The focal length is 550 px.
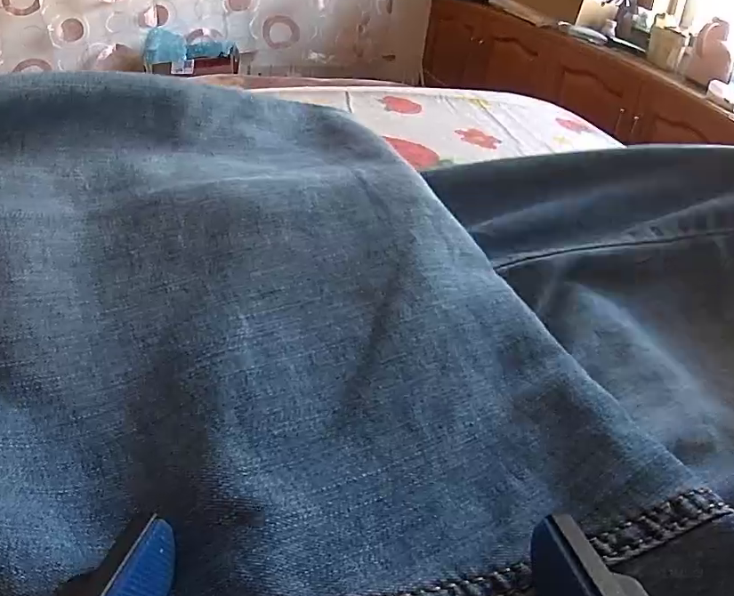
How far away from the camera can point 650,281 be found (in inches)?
8.89

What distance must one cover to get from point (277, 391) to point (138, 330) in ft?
0.138

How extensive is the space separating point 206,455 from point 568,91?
1765 millimetres

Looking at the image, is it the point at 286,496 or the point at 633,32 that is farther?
the point at 633,32

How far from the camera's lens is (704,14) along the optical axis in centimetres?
150.1

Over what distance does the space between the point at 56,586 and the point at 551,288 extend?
0.196 metres

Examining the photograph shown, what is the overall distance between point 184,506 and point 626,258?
0.686 feet

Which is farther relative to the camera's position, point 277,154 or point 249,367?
point 277,154

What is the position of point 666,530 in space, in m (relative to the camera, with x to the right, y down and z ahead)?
(0.074, 0.054, 0.111)

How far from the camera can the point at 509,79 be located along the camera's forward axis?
1.808 meters

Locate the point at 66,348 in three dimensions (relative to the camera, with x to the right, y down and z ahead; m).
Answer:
(-0.079, 0.011, 0.129)

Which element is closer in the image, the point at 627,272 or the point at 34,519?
the point at 34,519

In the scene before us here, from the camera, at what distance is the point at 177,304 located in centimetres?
14.6

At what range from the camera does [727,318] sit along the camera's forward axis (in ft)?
0.716

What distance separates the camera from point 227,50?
1.814 metres

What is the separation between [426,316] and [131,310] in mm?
84

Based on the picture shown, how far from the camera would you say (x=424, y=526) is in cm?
11.8

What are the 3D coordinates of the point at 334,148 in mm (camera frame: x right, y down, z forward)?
(-13, -61, 216)

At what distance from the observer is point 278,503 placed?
0.378ft

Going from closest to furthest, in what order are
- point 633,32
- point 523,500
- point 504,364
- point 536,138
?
point 523,500, point 504,364, point 536,138, point 633,32

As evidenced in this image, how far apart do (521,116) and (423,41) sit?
6.395 feet

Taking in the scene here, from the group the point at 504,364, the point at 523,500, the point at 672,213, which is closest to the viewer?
the point at 523,500

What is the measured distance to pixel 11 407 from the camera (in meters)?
0.114
